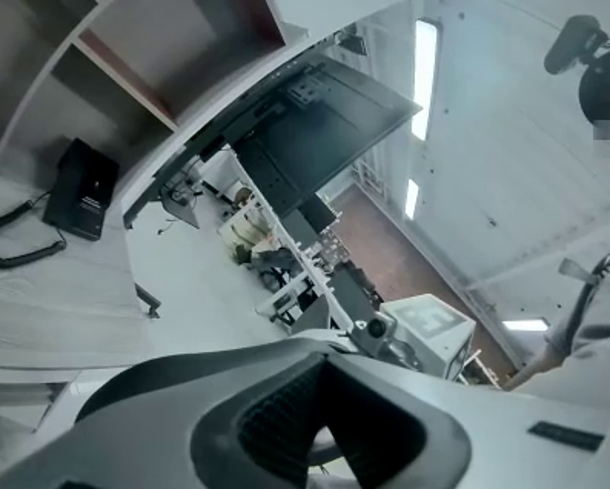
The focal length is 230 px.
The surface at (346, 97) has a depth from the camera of 874 mm.
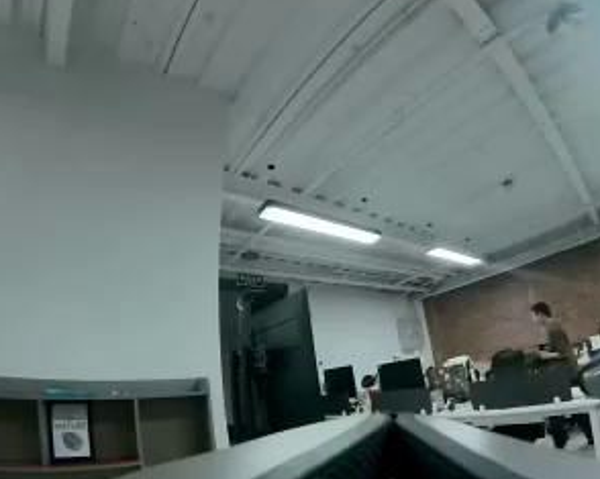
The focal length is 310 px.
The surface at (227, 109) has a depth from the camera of 1868 mm.
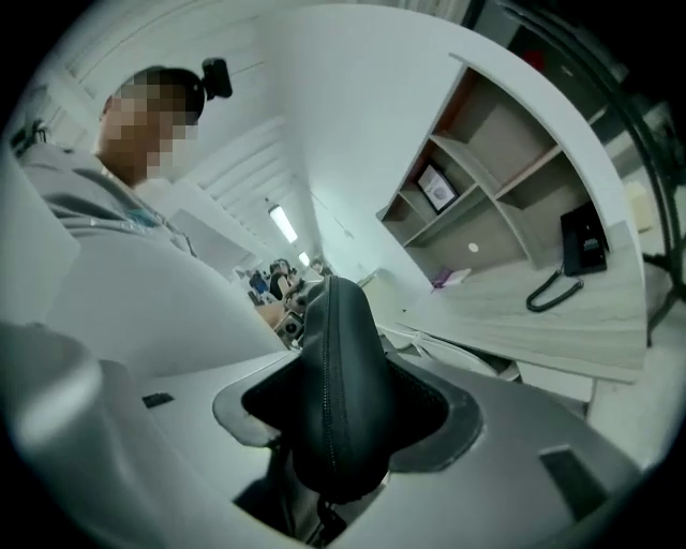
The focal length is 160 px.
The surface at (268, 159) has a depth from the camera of 1660 mm.
